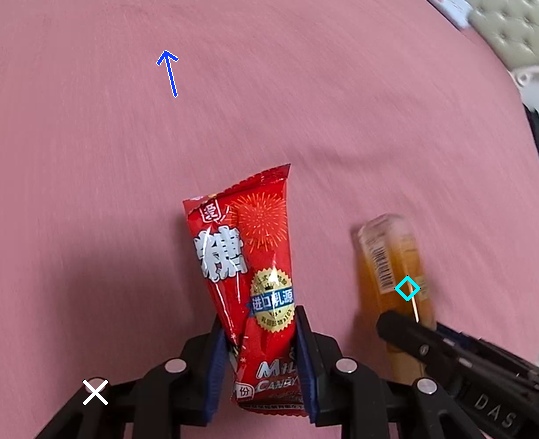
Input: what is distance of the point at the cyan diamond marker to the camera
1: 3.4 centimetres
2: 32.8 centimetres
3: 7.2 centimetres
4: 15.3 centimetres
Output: 4
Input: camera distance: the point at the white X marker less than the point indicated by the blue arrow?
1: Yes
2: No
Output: 1
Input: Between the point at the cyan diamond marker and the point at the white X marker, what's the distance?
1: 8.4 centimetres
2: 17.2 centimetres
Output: 2
